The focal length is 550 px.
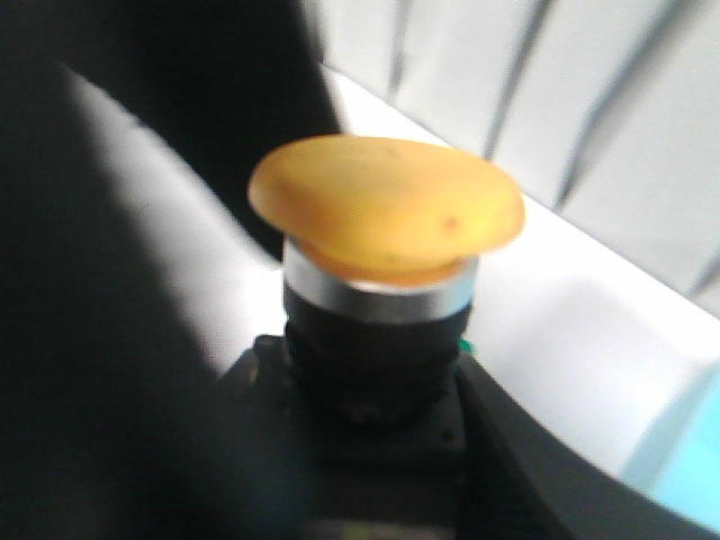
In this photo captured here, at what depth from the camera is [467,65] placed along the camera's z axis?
0.474m

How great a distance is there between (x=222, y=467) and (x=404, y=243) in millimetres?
44

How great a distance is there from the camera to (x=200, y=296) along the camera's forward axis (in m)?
0.390

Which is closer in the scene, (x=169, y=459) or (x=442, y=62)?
(x=169, y=459)

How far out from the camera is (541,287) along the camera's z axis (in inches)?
17.98

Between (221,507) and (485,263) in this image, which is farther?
(485,263)

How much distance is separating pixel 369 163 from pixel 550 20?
0.357m

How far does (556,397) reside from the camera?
15.65 inches

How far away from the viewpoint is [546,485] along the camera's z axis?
7.8 centimetres

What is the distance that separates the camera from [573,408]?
0.394m

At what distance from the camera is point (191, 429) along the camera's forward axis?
89 mm

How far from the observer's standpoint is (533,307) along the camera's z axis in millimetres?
443

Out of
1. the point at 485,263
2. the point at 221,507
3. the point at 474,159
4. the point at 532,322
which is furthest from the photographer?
the point at 485,263

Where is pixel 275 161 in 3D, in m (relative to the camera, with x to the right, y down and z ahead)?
(-0.015, -0.018, 0.103)

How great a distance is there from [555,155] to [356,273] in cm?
42.3

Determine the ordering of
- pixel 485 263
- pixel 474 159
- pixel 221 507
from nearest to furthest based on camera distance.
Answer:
pixel 221 507
pixel 474 159
pixel 485 263

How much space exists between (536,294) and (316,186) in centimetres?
39.3

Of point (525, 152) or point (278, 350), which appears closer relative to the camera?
point (278, 350)

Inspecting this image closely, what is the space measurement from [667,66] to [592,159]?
0.325 ft

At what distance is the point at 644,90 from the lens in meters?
0.382

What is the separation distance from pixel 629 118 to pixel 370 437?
0.380 m

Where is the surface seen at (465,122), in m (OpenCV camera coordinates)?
(0.101, -0.126, 0.518)

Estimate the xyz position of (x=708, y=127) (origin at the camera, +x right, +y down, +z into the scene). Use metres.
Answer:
(0.230, -0.085, 0.366)
